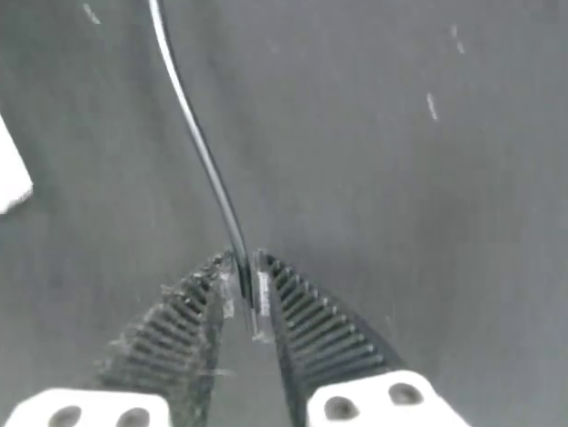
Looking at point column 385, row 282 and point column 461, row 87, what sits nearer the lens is point column 461, row 87.
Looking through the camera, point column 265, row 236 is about 0.155 meters away.
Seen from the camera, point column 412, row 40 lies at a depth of 0.134 meters.
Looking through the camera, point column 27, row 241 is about 0.145 meters away.
